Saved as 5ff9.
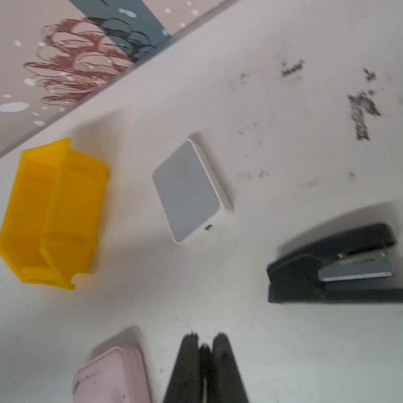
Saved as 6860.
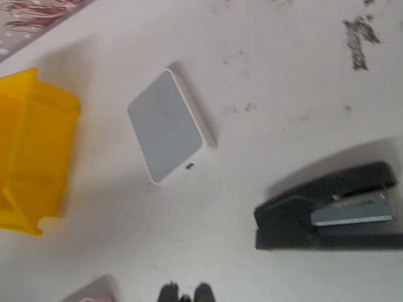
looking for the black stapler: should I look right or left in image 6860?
Right.
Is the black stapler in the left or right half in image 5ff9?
Right.
